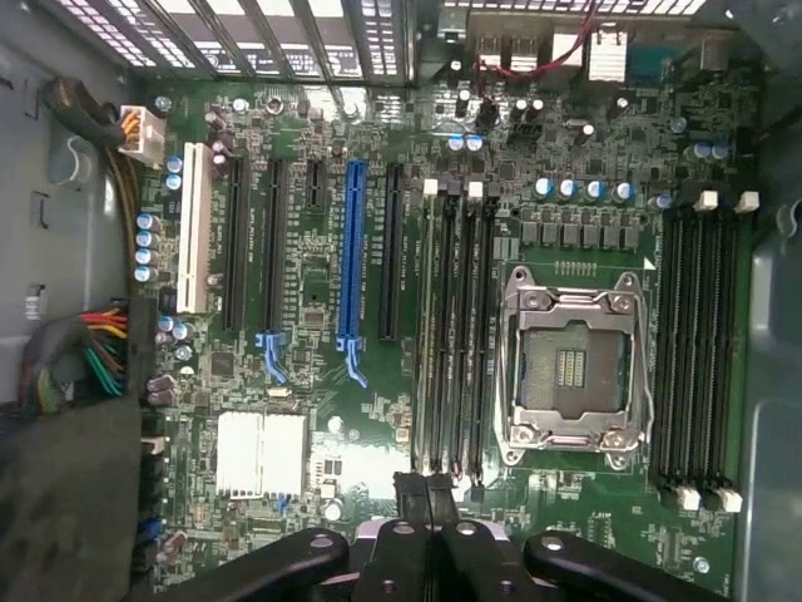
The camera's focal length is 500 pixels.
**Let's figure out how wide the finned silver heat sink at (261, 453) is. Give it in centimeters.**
4.5 centimeters

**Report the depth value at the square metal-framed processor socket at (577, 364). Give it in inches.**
10.0 inches

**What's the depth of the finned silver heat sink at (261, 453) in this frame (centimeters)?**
25.3 centimeters

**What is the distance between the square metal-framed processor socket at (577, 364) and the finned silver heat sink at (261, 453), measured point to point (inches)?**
6.7 inches

